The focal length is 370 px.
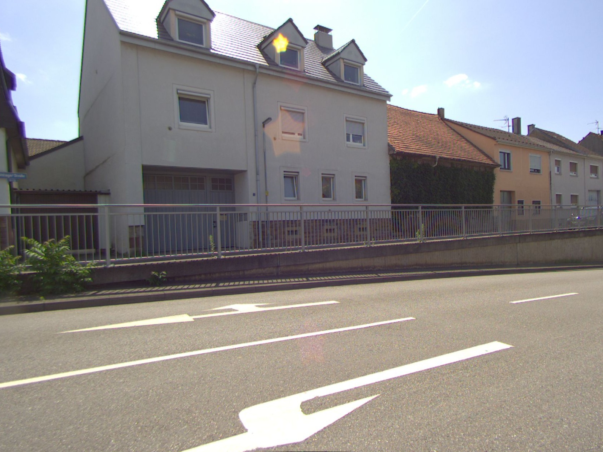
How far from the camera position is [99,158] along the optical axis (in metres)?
16.6

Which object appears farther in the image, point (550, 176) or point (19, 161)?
point (550, 176)

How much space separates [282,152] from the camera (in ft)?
56.5

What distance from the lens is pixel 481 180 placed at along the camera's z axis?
26093mm

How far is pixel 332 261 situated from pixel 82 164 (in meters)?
16.0

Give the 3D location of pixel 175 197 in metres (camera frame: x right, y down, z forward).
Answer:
(-5.41, -1.19, 16.12)

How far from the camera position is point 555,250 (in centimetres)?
1835

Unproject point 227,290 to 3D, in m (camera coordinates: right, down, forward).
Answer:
(-1.66, 1.40, 8.39)

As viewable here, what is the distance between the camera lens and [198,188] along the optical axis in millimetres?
16771

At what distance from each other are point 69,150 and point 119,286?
15.2 metres

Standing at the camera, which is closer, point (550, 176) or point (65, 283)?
point (65, 283)

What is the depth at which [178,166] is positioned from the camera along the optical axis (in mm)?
14744

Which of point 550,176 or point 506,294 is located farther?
point 550,176

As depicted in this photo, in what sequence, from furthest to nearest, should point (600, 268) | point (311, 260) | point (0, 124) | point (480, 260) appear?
point (600, 268) → point (480, 260) → point (0, 124) → point (311, 260)

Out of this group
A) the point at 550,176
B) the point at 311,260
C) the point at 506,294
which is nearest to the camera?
the point at 506,294

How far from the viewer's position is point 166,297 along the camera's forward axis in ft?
25.0

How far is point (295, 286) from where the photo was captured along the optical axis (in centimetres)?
925

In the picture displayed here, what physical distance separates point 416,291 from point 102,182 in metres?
13.8

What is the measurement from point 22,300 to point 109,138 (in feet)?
31.7

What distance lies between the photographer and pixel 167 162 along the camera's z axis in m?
14.5

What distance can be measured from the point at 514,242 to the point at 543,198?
764 inches

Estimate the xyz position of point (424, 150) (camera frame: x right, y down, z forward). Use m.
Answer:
(7.55, -4.43, 22.54)

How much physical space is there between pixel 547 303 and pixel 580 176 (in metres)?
37.0
